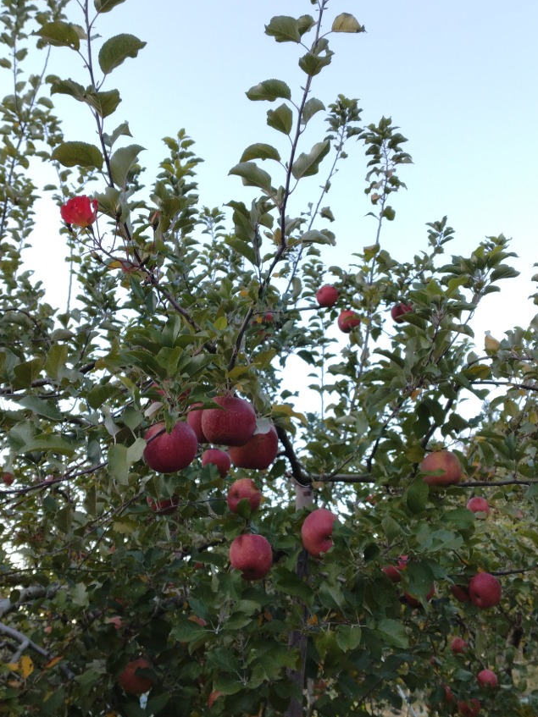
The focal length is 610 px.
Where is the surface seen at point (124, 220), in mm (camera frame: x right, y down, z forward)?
(-367, -352, 1574)

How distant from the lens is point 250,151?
1612 millimetres

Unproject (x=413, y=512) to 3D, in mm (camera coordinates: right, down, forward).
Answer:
(434, 463, 1812)

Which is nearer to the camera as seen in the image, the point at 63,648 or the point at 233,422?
the point at 233,422

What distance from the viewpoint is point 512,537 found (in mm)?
3268

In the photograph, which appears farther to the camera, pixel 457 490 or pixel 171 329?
pixel 457 490

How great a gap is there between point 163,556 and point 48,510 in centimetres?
56

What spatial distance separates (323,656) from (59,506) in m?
1.47

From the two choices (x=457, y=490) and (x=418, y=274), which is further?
(x=418, y=274)

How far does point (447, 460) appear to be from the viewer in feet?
6.53

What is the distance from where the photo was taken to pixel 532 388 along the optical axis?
1.78 metres

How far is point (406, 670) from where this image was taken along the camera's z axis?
3109 millimetres

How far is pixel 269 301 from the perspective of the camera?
9.22 ft

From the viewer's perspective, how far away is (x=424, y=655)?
2988 millimetres

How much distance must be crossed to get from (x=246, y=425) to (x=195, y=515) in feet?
3.83

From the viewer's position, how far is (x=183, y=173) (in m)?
3.64

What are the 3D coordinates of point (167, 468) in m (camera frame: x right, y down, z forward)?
(-0.27, 0.29, 1.61)

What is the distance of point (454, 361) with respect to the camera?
6.25ft

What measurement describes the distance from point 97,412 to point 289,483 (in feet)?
12.0

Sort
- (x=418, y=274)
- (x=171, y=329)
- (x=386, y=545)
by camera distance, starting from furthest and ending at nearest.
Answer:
1. (x=418, y=274)
2. (x=386, y=545)
3. (x=171, y=329)

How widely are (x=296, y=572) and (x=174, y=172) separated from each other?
8.03 ft

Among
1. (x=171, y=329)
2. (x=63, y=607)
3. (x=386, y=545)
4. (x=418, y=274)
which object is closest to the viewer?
(x=171, y=329)

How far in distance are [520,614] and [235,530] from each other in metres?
2.64
